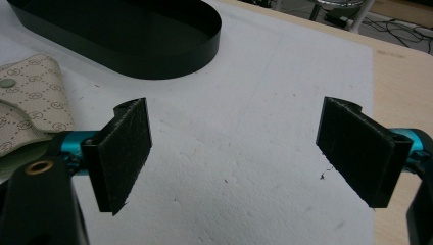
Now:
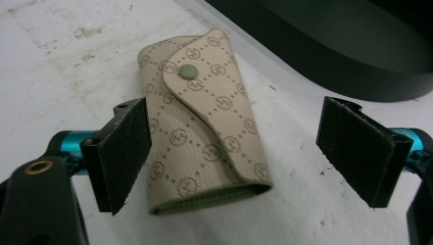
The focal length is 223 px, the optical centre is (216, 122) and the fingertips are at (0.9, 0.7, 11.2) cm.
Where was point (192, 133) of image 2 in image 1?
[11, 118]
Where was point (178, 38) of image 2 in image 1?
[6, 65]
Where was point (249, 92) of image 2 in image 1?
[78, 92]
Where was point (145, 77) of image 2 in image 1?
out of view
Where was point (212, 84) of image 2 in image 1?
[28, 87]
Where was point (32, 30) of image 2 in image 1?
out of view
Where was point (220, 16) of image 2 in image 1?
[60, 48]
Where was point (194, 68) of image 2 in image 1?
[13, 80]
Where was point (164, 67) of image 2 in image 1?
out of view
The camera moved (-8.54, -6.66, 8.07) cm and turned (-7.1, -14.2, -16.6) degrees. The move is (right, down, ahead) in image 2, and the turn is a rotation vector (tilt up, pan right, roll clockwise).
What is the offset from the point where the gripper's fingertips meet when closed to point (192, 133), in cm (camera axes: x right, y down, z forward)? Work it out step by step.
In image 1: (11, 118)
Lens distortion: small
Without the rotation = (11, 118) rotated by (7.1, 14.2, 16.6) degrees = (103, 50)
Parallax in x = 103 - 192 = -89 px
Pixels from centre = 103 - 216 = -113 px
Depth = (focal length * move right - pixels from centre * move ahead) / parallax = (223 * (-8.54) - (-113) * 8.07) / (-89) = (-1904.42 - (-911.91)) / (-89) = -992.51 / (-89) = 11.2 cm
Right of the camera = (x - centre x) * depth / focal length = (192 - 216) * 11.2 / 223 = -1.2 cm
Down from the camera = (y - centre y) * depth / focal length = (133 - 122) * 11.2 / 223 = 0.6 cm
Offset = (right, down, depth) - fingertips = (-1.2, 0.6, 11.2) - (0.9, 0.7, 11.2) = (-2.1, -0.1, 0.0) cm
Between the fingers? maybe
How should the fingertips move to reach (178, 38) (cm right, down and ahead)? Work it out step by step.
In image 1: (6, 65)
Lens distortion: small
Without the rotation = (6, 65) rotated by (7.1, 14.2, 16.6) degrees = (108, 2)
Parallax in x = 108 - 178 = -70 px
Pixels from centre = 108 - 216 = -108 px
Depth = (focal length * move right - pixels from centre * move ahead) / parallax = (223 * (-8.54) - (-108) * 8.07) / (-70) = (-1904.42 - (-871.56)) / (-70) = -1032.86 / (-70) = 14.8 cm
Right of the camera = (x - centre x) * depth / focal length = (178 - 216) * 14.8 / 223 = -2.5 cm
Down from the camera = (y - centre y) * depth / focal length = (38 - 122) * 14.8 / 223 = -5.6 cm
Offset = (right, down, depth) - fingertips = (-2.5, -5.6, 14.8) - (0.9, 0.7, 11.2) = (-3.4, -6.3, 3.6) cm
Between the fingers? no
